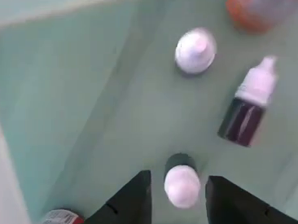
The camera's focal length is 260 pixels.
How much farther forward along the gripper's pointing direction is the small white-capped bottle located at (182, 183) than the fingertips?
1.1 cm
